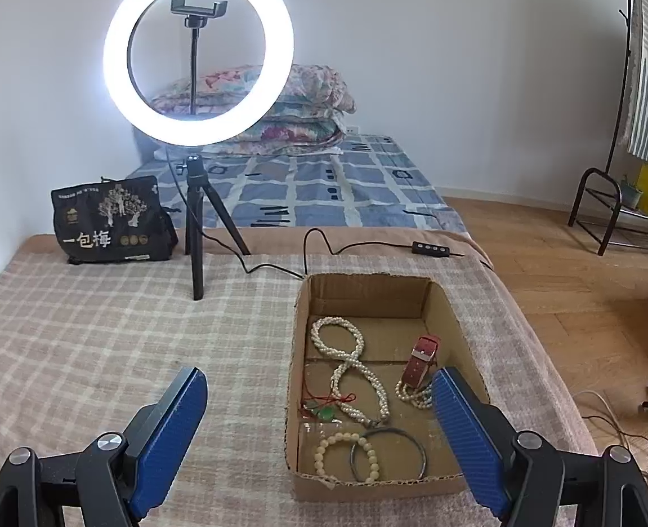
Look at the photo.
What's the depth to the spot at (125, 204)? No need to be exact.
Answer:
Roughly 50 cm.
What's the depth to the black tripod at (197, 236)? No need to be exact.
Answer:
Roughly 47 cm.
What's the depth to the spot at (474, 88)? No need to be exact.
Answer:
Roughly 143 cm.
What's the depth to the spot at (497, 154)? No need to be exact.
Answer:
Roughly 160 cm.
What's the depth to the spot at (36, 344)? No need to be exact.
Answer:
Roughly 35 cm.
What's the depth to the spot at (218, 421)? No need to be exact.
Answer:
Roughly 30 cm.
